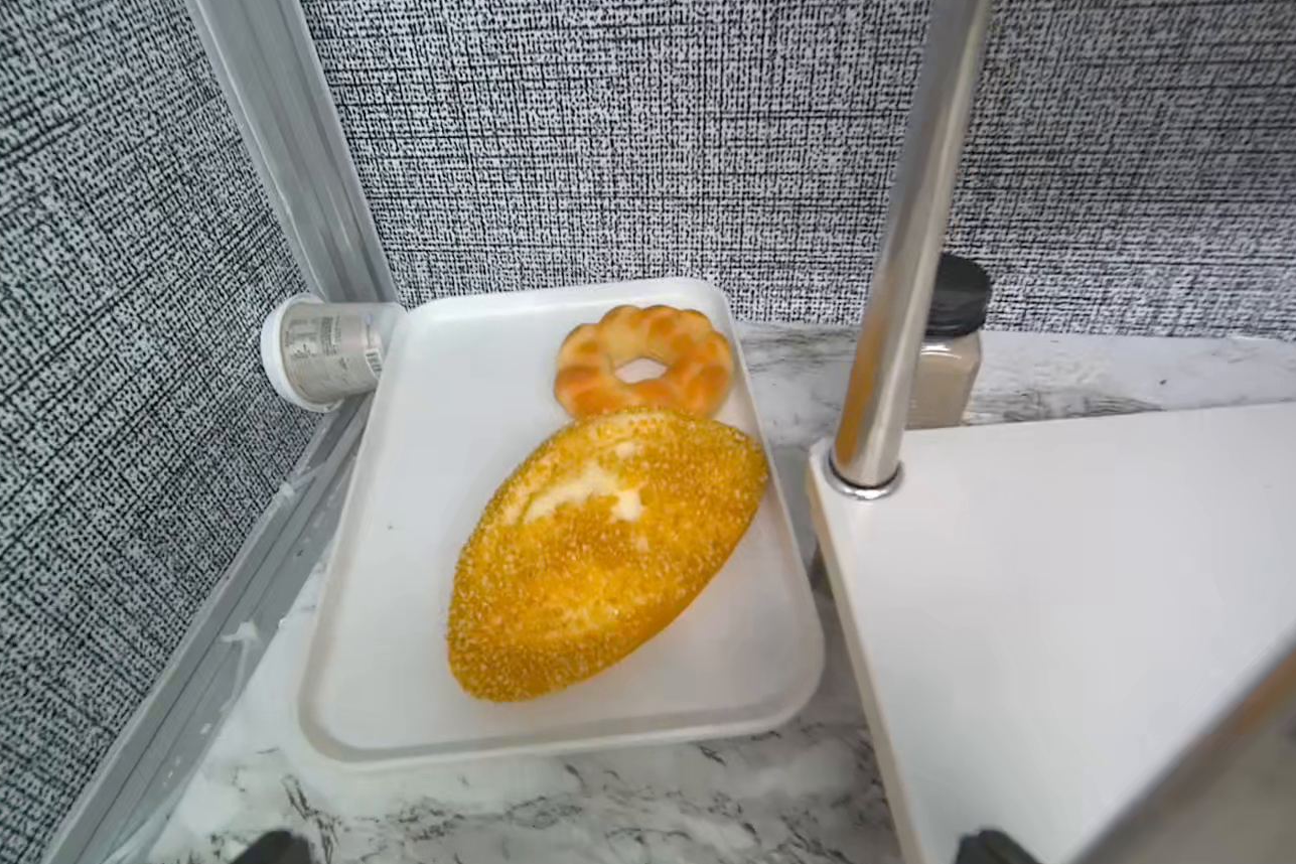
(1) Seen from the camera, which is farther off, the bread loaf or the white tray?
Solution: the white tray
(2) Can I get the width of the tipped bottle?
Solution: about 7.5cm
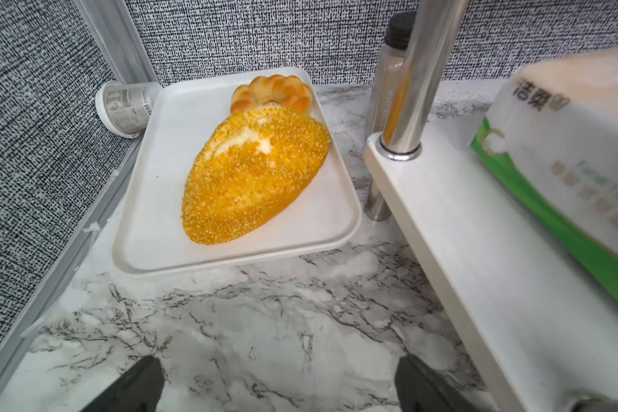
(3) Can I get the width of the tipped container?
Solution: about 7.4cm
